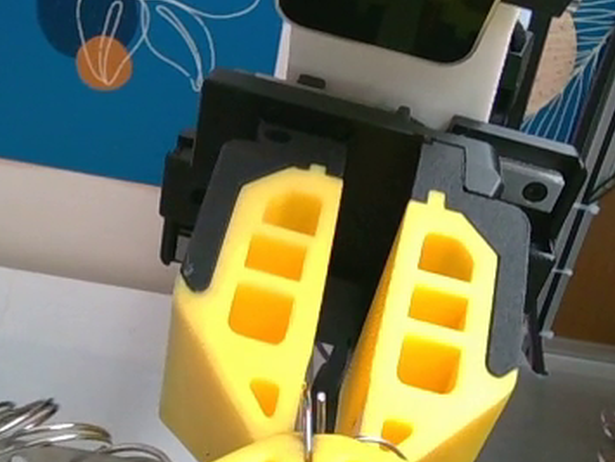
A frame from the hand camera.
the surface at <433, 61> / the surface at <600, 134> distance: 674 mm.
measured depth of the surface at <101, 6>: 724 mm.
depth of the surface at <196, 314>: 117 mm.
